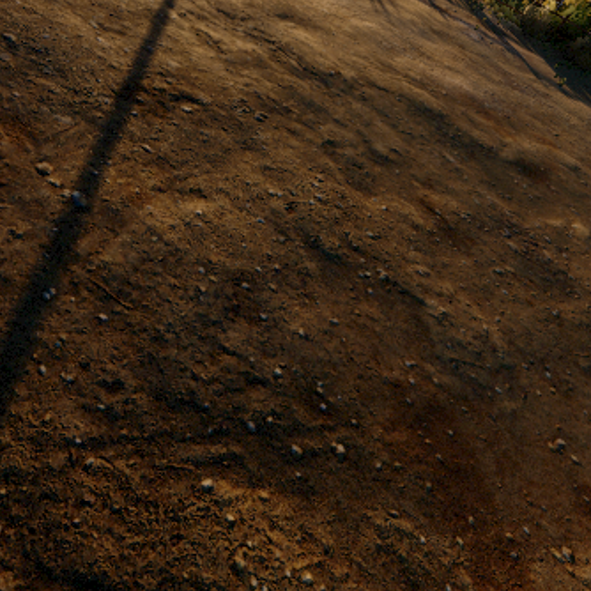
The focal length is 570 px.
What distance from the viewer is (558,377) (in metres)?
5.41

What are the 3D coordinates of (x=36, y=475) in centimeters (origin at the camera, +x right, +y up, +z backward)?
(-122, -83, -264)

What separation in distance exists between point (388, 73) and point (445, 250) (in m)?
3.87

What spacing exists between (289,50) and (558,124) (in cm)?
628

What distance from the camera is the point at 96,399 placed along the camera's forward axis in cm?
303

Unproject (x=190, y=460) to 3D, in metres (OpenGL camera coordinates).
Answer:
(-0.58, -0.86, -3.11)

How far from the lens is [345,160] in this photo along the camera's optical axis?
20.2ft

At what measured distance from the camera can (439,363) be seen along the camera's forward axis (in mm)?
4721

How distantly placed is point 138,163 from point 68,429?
2389 millimetres

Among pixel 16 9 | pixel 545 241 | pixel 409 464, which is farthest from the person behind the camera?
pixel 545 241

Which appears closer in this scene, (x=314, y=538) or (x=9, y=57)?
(x=314, y=538)

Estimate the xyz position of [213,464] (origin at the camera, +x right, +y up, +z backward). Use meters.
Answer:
(-0.47, -0.89, -3.18)

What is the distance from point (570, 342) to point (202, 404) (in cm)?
400

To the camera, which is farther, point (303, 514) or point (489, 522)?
point (489, 522)

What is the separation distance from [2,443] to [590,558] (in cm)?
366

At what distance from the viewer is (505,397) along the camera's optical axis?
487 cm

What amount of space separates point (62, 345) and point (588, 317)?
535 centimetres

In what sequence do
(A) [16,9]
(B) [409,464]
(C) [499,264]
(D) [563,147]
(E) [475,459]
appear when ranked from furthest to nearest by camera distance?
1. (D) [563,147]
2. (C) [499,264]
3. (A) [16,9]
4. (E) [475,459]
5. (B) [409,464]

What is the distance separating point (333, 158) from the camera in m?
6.09

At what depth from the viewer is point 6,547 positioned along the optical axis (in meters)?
2.41

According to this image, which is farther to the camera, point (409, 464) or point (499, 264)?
point (499, 264)

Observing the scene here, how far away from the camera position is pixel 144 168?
4.44 metres

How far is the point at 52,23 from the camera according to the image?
5047 mm
